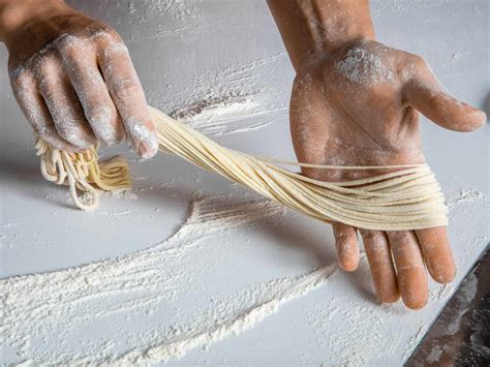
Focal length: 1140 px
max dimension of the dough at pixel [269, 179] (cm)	29.0
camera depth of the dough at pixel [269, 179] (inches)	32.3
